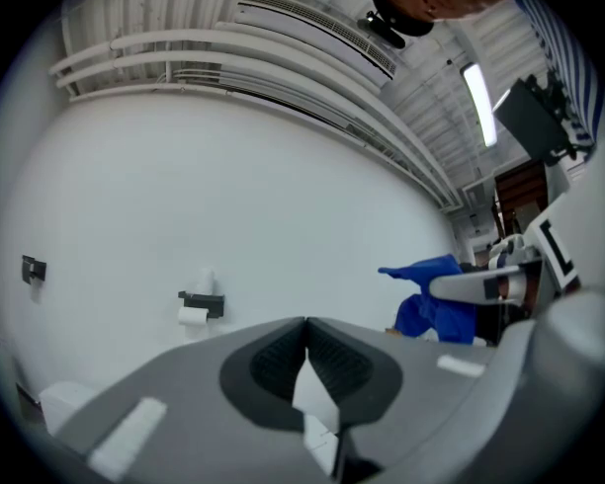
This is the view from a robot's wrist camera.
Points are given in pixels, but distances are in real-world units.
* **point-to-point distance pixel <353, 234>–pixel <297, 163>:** 26.4 inches
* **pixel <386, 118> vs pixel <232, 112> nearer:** pixel <232, 112>
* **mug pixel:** no mug visible
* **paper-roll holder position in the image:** <202, 306>
